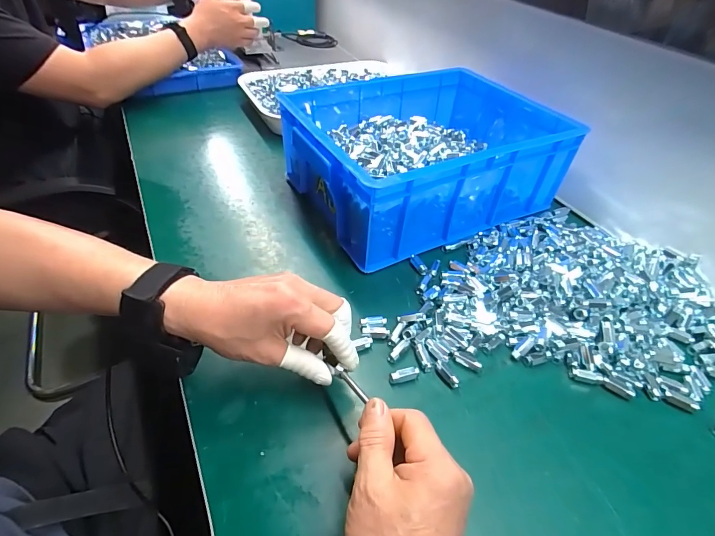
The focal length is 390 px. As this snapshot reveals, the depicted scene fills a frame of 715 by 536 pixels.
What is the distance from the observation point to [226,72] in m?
0.84

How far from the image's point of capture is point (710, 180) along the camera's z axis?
0.47 metres

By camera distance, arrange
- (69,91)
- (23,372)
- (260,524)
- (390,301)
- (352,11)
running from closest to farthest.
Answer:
(260,524) < (390,301) < (69,91) < (352,11) < (23,372)

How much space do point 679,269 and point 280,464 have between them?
49.1cm

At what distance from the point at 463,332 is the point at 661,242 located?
306 millimetres

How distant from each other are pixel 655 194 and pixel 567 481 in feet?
1.30

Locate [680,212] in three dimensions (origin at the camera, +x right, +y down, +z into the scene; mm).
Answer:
(403, -69, 492)

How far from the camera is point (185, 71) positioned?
80.6 cm

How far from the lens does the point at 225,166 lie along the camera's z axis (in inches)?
25.21

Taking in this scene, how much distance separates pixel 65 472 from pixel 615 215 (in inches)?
29.85

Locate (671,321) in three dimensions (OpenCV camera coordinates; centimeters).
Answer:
(34.3, 5.9, 43.1)

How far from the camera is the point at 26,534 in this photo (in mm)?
339

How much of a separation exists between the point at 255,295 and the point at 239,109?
60.6 cm

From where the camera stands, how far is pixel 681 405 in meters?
0.37

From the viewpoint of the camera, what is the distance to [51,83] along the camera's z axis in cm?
64.6

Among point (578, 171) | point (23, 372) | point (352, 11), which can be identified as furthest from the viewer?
point (23, 372)

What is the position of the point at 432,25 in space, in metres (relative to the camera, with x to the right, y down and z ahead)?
(0.156, -0.506, 0.822)

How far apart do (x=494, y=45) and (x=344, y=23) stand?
0.55 metres

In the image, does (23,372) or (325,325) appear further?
(23,372)

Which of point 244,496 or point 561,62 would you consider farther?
point 561,62

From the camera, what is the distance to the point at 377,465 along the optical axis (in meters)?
0.25

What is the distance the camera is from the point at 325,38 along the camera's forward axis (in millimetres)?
1054

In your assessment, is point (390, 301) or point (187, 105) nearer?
point (390, 301)
